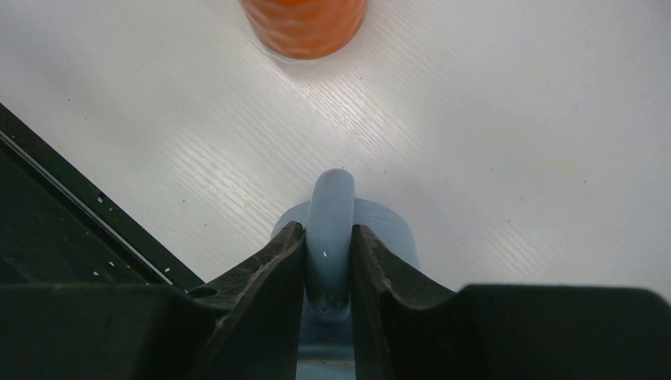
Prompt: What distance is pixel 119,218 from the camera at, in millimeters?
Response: 258 millimeters

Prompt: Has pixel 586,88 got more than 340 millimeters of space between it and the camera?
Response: no

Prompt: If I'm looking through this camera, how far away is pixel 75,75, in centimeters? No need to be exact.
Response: 25 centimeters

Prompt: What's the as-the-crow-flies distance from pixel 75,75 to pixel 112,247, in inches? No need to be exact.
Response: 5 inches

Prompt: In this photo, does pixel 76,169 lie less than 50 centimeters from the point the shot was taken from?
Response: yes

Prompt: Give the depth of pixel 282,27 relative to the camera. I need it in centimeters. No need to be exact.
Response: 20 centimeters

